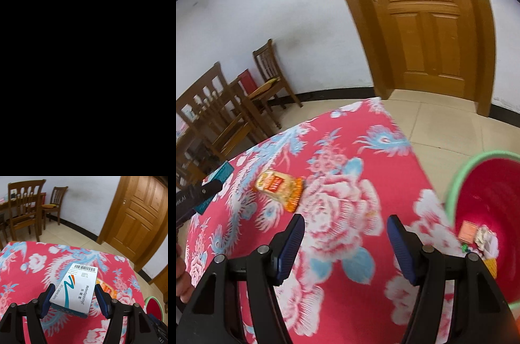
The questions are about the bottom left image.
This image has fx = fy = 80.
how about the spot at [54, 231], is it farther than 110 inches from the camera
No.
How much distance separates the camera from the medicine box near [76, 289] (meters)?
Roughly 0.099 meters.
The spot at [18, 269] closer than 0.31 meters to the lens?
Yes.
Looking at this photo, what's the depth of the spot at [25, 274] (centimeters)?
Roughly 17.3 centimeters.
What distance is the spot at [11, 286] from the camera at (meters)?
Roughly 0.133 meters.
